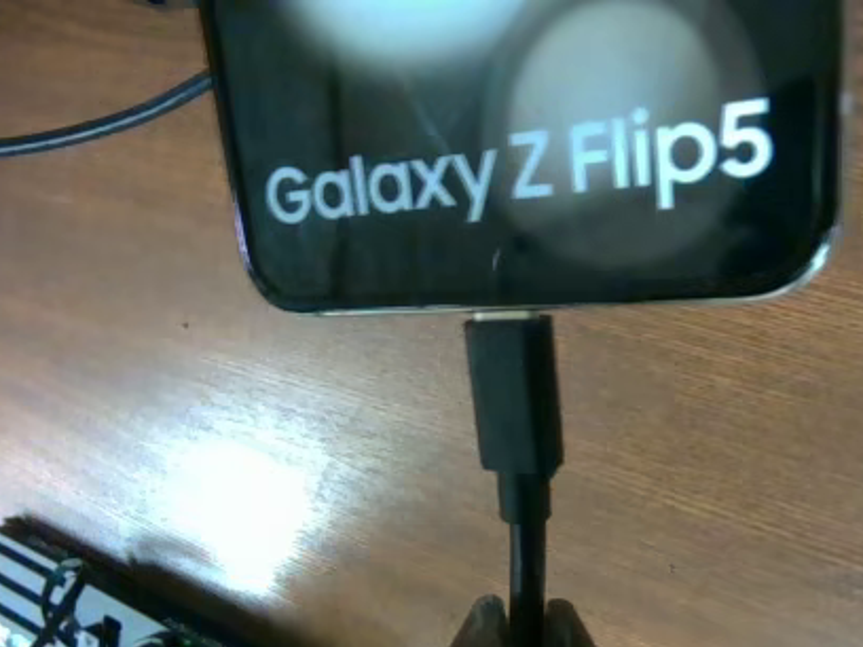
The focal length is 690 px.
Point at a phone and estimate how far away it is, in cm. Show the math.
Location: (504, 155)
Edges: (227, 156), (840, 156)
Apparent size = 840 - 227 = 613 px
Physical size ≈ 6.2 cm
Distance = focal length · physical size / apparent size = 690 · 6.2 / 613 = 7.0 cm
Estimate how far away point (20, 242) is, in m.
0.46
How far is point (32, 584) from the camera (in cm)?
43.5
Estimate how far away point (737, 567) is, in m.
0.29
